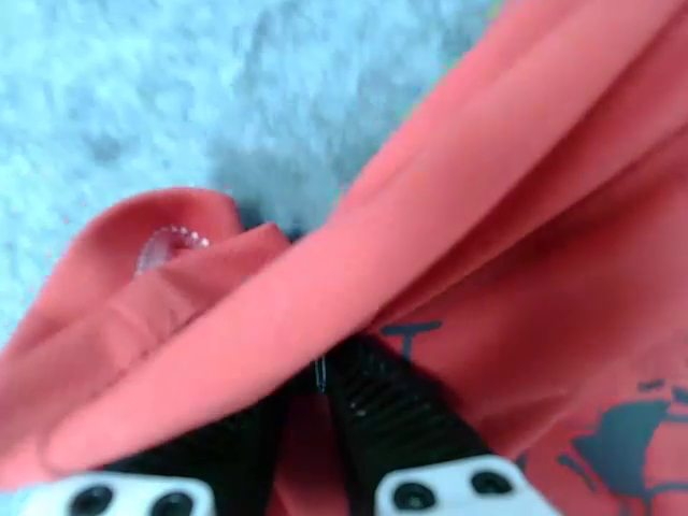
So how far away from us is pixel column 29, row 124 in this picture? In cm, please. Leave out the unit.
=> 10.9
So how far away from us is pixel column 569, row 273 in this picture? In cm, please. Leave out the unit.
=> 10.4
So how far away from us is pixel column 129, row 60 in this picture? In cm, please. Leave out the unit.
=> 10.2
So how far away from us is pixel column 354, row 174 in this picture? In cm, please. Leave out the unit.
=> 11.0
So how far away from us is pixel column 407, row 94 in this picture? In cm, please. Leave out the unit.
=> 10.2
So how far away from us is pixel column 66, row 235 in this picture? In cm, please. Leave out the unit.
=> 12.0
